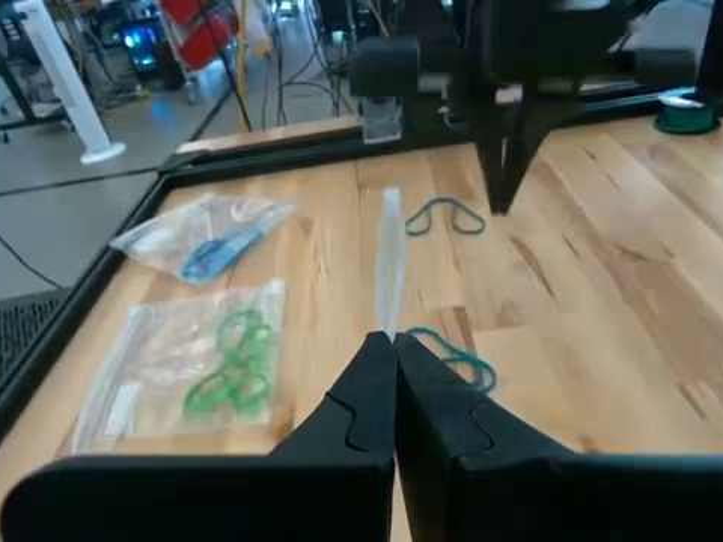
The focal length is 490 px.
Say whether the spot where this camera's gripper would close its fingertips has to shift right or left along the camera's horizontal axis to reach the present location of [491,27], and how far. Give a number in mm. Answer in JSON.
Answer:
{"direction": "right", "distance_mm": 57}

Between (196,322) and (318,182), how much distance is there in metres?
0.265

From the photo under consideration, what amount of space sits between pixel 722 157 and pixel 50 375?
688 millimetres

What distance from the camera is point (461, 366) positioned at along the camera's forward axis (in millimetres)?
349

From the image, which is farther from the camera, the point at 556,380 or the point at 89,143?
the point at 89,143

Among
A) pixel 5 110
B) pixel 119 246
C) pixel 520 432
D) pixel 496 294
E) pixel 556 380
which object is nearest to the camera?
pixel 520 432

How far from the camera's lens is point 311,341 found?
0.393 meters

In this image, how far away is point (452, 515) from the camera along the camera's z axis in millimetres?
62

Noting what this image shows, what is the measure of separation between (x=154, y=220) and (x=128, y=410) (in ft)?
0.930

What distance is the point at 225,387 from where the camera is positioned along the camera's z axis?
0.363 m

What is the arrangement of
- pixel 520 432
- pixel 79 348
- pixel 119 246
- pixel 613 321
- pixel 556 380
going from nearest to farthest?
pixel 520 432 < pixel 556 380 < pixel 613 321 < pixel 79 348 < pixel 119 246

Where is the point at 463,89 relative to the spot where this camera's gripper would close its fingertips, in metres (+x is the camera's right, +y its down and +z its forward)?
(0.052, -0.126, 0.176)

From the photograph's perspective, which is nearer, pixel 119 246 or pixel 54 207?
pixel 119 246

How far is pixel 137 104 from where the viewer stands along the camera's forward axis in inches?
162.92

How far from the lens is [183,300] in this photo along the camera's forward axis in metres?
0.465

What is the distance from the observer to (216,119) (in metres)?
3.362

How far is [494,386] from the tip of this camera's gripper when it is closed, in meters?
0.243

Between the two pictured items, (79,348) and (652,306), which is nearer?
(652,306)

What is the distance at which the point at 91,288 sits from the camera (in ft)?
1.599

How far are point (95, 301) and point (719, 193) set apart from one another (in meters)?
0.620

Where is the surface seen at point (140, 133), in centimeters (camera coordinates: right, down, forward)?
(-158.6, -98.9, 345.4)

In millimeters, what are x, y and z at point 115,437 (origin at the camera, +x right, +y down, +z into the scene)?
(-177, 120, 342)

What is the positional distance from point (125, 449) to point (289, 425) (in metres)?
0.117

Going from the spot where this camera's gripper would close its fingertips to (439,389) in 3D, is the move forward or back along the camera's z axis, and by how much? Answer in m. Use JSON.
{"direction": "back", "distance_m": 0.032}

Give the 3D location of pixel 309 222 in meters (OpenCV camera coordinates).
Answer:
(-0.059, -0.055, 0.549)

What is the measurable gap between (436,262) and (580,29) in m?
0.251

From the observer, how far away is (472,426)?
65 millimetres
